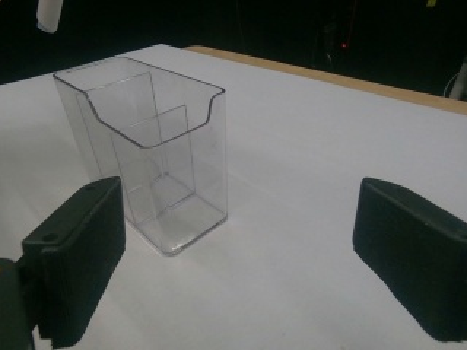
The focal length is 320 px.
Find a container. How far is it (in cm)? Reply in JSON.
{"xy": [159, 98], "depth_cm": 24.1}
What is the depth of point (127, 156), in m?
0.182
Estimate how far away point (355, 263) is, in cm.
20.2
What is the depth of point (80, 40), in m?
0.718
